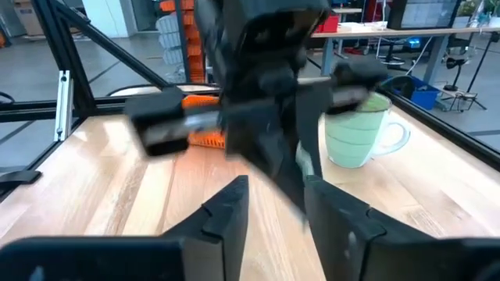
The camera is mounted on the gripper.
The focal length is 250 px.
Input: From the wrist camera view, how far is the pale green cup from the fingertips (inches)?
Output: Right now, the pale green cup is 10.8 inches from the gripper tips.
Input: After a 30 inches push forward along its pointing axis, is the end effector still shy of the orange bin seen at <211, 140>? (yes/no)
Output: No.
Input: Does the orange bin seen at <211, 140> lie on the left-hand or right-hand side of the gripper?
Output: The orange bin seen at <211, 140> is positioned to the gripper's left.
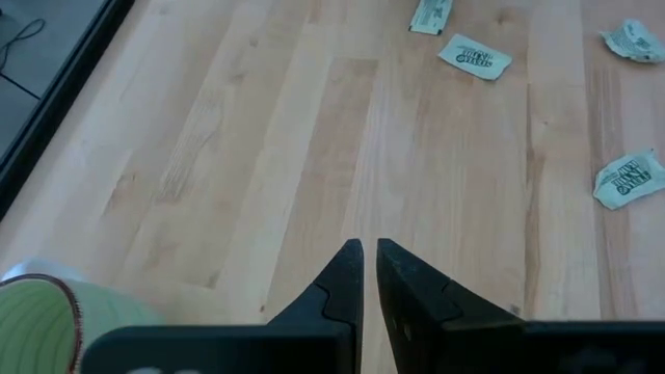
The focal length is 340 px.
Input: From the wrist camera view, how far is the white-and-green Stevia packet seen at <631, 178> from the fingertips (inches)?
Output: Right now, the white-and-green Stevia packet seen at <631, 178> is 10.3 inches from the gripper tips.
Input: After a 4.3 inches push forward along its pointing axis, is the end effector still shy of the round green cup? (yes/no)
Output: No.
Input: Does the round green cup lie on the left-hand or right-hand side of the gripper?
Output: The round green cup is positioned to the gripper's left.
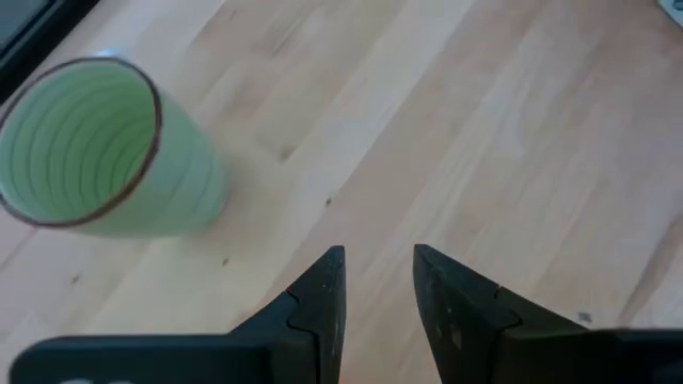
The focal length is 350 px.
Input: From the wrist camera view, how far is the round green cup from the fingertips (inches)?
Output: Right now, the round green cup is 8.0 inches from the gripper tips.
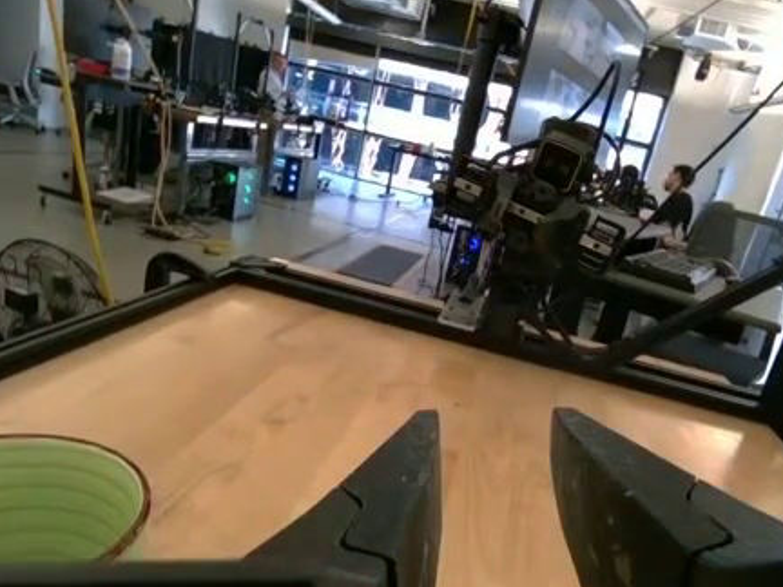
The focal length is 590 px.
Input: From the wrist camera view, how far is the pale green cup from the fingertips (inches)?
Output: Right now, the pale green cup is 8.1 inches from the gripper tips.
